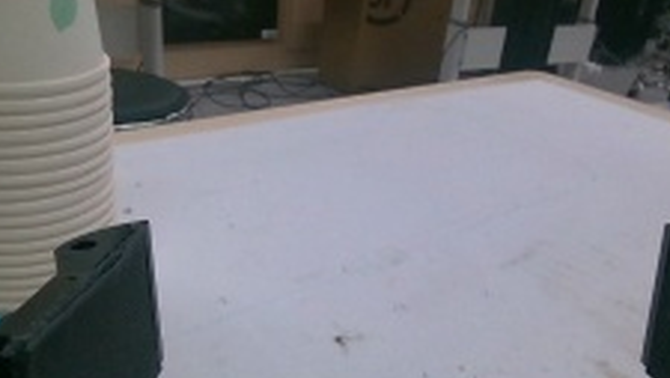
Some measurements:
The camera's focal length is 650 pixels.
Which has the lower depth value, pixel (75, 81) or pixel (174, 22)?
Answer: Pixel (75, 81) is closer.
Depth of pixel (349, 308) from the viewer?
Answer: Close to 29 centimetres.
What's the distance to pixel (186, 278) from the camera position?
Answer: Around 30 centimetres.
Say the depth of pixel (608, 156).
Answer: 52 centimetres.
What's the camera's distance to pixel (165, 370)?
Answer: It's 24 centimetres away.
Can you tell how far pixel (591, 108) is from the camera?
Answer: Estimated at 64 centimetres.
